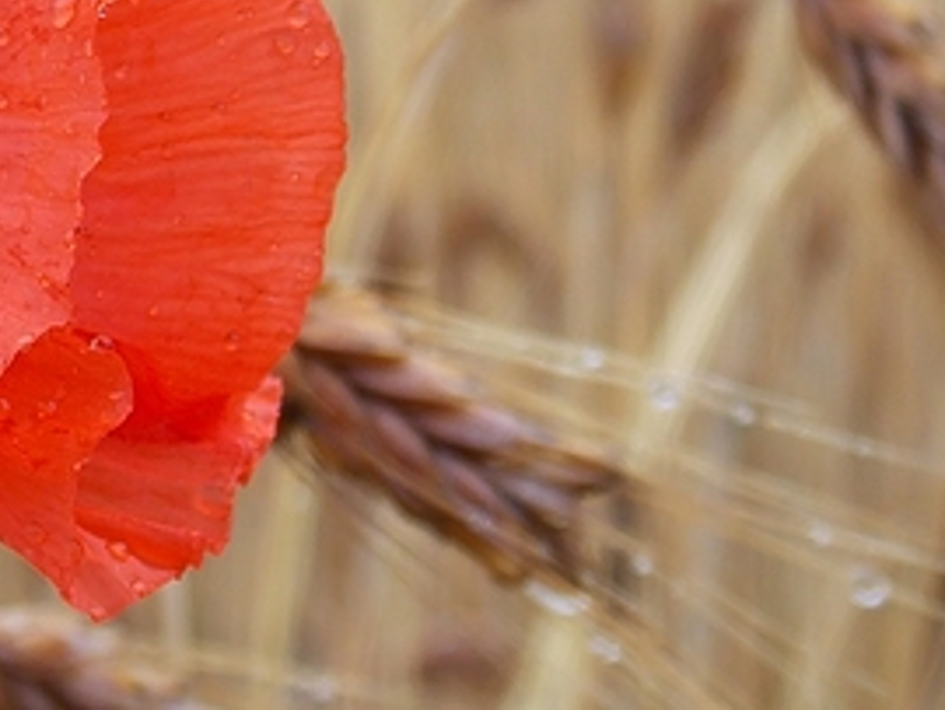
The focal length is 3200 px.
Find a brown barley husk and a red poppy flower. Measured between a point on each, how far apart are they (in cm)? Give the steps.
Brown barley husk: at (439, 445), depth ~ 28.8 cm
Red poppy flower: at (29, 134), depth ~ 20.7 cm
Offset across the image ~ 4.7 cm
Depth offset = 28.8 - 20.7 = 8.1 cm
Straight-line distance = sqrt(offset across the image**2 + depth offset**2) = sqrt(4.7**2 + 8.1**2) = 9.4 cm
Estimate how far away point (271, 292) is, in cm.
21.9
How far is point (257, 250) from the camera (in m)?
0.219
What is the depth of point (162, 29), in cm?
22.3
